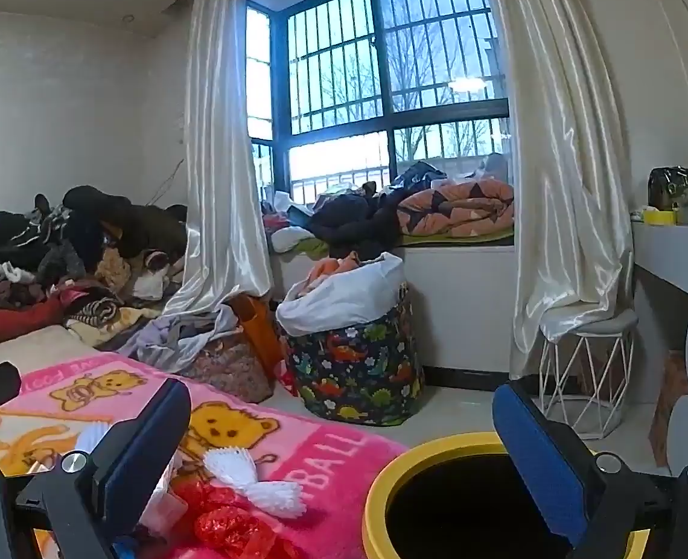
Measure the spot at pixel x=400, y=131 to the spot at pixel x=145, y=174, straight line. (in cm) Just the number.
193.7
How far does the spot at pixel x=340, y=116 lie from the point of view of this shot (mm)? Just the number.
2498
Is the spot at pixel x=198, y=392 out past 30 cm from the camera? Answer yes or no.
yes
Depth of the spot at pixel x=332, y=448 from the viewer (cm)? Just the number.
43.4
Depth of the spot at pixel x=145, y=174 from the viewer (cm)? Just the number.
251.6
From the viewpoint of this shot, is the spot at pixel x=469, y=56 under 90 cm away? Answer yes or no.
no
